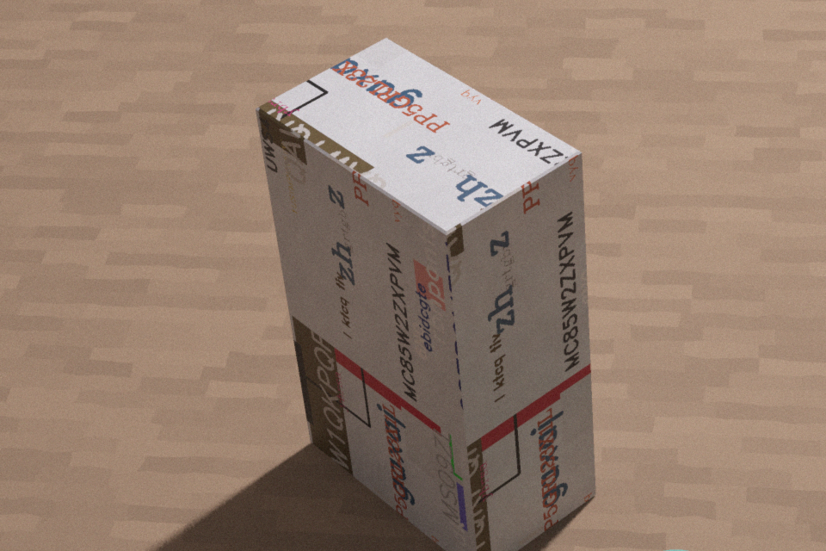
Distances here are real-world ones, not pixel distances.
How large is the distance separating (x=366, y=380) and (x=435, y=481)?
0.150 ft

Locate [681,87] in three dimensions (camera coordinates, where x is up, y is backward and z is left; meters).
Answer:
(0.093, -1.010, -0.133)

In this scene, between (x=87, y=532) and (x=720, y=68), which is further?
(x=720, y=68)

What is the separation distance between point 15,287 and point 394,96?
0.278 meters

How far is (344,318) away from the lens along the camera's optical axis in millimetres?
758

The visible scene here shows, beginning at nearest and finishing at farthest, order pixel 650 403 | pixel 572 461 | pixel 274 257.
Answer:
pixel 572 461
pixel 650 403
pixel 274 257

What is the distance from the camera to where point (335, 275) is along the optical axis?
0.747 meters

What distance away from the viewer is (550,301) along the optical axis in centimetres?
72.4

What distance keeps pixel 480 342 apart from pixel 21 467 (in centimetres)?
23.6

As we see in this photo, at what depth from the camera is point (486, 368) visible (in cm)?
71.7

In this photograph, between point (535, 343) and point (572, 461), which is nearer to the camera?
point (535, 343)

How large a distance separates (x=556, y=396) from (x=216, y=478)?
157 mm

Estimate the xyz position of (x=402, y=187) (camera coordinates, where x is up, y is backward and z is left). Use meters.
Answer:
(0.030, -0.689, 0.004)

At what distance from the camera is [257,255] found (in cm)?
93.7

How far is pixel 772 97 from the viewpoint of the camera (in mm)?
997

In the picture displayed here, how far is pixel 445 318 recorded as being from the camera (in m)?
0.697

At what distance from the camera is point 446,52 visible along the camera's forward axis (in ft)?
3.449
